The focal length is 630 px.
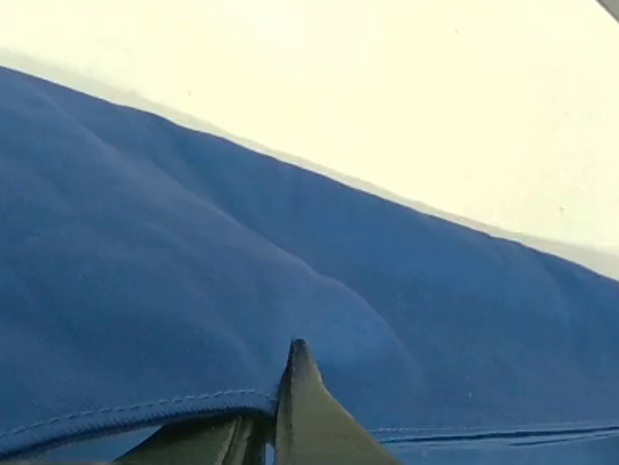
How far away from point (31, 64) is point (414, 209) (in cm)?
20.7

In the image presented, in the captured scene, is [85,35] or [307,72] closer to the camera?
[85,35]

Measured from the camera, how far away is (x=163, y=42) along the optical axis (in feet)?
0.888

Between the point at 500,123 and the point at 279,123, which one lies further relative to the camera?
the point at 500,123

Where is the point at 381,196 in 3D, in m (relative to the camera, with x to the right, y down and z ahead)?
(0.041, -0.020, 0.362)

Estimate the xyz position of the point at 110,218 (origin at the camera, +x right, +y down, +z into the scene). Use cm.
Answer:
(-7.2, -0.5, 22.7)

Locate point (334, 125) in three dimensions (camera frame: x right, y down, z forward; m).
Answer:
(0.013, -0.056, 0.334)

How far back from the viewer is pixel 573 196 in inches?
19.50

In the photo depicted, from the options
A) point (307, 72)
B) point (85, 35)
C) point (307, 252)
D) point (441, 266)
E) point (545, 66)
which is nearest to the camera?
point (85, 35)

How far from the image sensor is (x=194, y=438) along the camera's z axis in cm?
8.4

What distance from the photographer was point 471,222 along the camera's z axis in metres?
0.413

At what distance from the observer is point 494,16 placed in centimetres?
41.6

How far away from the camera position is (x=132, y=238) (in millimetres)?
228

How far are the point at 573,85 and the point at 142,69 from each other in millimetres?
350

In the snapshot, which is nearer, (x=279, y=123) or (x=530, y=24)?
(x=279, y=123)

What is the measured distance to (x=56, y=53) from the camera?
244mm

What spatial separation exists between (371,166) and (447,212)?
73 mm

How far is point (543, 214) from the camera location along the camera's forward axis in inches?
18.44

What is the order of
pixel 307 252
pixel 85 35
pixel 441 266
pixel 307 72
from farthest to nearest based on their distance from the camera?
pixel 441 266 > pixel 307 72 > pixel 307 252 > pixel 85 35

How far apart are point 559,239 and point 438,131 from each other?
16.5cm

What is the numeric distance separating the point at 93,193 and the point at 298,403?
156 millimetres

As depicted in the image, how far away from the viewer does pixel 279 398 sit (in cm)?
10.1
